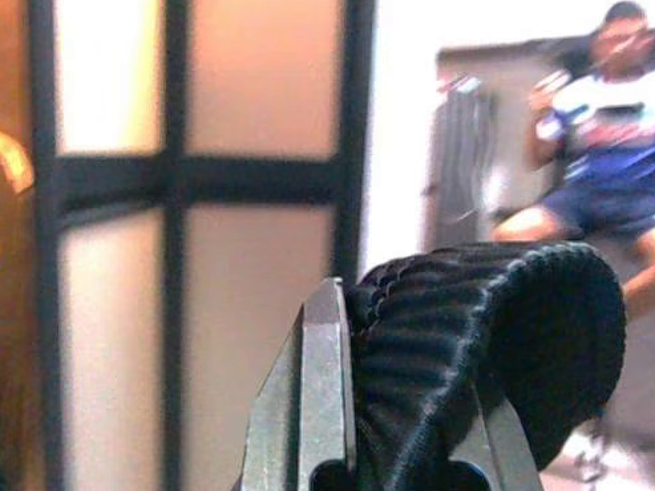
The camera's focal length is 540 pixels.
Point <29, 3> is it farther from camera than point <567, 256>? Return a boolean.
true
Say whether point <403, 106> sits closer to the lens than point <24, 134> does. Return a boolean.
false
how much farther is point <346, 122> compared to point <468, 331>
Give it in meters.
0.855 m
